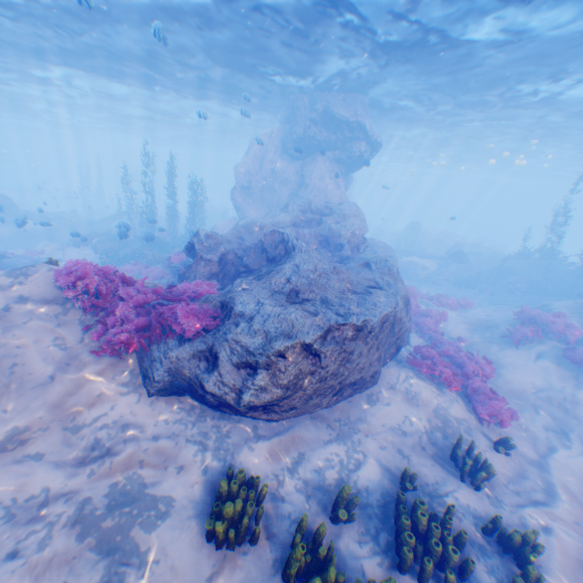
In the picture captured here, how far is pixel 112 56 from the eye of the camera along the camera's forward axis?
17.9 metres

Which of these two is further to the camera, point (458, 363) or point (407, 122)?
point (407, 122)

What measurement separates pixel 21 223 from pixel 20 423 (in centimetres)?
1463

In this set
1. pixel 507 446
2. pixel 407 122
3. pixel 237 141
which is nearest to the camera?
pixel 507 446

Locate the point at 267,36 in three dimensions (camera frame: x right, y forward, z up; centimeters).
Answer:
(-118, 1423, 1243)

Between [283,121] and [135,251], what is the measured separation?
1588 centimetres

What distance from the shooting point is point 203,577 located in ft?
12.9

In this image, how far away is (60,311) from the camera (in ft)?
20.8

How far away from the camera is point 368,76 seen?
698 inches

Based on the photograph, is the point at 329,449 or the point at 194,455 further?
the point at 329,449

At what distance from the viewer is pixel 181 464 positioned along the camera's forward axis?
5.24 metres

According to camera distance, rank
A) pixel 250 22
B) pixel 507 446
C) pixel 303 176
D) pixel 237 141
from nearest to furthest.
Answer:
1. pixel 507 446
2. pixel 250 22
3. pixel 303 176
4. pixel 237 141

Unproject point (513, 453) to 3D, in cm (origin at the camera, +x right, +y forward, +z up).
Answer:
(588, 773, -429)

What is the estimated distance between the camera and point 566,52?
13344 millimetres

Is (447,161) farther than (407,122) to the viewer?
Yes

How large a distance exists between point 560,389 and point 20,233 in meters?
40.4

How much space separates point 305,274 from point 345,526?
5.56m

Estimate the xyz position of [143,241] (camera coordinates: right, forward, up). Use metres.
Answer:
(-11.10, 21.86, 3.72)

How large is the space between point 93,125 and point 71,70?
24528 millimetres

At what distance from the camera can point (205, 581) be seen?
3.88 m

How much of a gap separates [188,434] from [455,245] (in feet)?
103

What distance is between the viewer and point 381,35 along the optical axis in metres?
13.3

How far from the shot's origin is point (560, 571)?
16.4 ft
